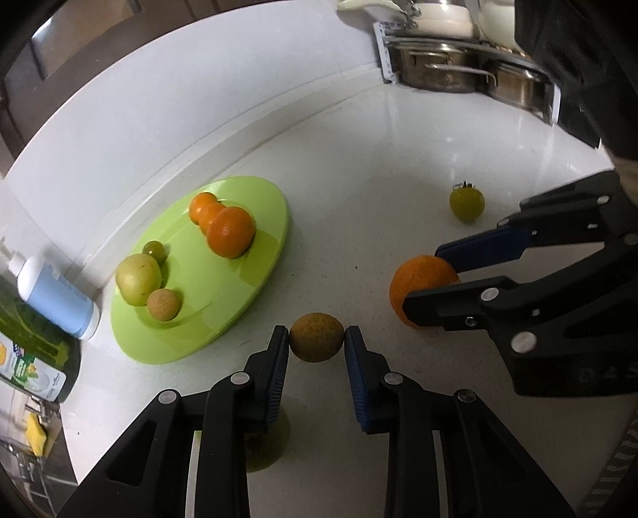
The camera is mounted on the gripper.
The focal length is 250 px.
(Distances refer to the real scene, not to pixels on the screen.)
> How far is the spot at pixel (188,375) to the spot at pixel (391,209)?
212 mm.
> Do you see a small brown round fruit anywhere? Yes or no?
Yes.
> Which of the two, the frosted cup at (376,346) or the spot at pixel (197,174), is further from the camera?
Not in view.
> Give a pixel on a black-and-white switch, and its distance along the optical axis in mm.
Not in frame.
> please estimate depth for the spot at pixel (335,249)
188 mm.
